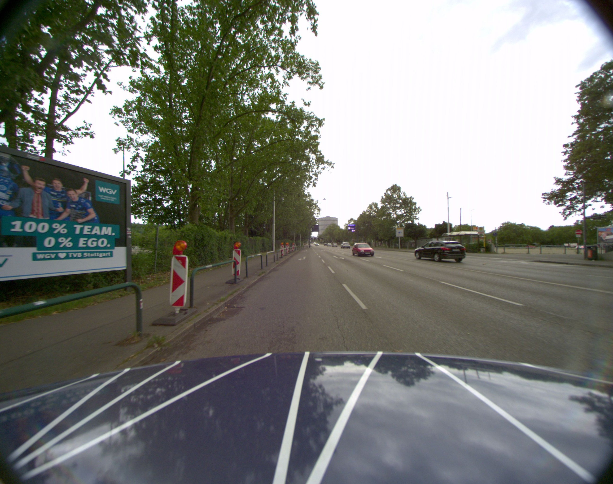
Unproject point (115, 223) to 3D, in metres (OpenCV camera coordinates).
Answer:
(-5.54, -0.59, 6.21)

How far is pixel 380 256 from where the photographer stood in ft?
72.3

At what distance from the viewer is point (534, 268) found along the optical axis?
12.3 meters

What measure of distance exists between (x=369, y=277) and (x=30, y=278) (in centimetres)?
1008

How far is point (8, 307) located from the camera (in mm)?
4891

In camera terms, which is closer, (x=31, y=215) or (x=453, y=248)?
(x=31, y=215)

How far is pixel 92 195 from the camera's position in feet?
18.8

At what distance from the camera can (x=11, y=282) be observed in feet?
14.5

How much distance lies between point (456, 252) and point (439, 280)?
287 inches

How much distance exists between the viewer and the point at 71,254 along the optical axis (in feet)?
17.5

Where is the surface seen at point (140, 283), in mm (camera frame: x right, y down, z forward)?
(-6204, 1442, 7983)

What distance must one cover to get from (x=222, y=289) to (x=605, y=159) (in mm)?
29089

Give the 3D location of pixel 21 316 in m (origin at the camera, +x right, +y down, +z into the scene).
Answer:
(-6.07, 1.52, 4.56)

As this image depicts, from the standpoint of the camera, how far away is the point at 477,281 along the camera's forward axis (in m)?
8.12

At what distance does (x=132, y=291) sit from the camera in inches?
275

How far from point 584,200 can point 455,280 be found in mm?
17869

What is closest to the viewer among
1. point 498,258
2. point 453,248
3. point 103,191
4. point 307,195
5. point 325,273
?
point 103,191

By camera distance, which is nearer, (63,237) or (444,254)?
(63,237)

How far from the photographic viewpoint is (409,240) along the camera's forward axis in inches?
2050

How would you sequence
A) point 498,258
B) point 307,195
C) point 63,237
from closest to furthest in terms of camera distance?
point 63,237 → point 498,258 → point 307,195

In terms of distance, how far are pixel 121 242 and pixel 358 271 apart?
10.0 meters

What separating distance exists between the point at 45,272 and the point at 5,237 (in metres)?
0.95

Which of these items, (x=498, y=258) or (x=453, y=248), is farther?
(x=498, y=258)
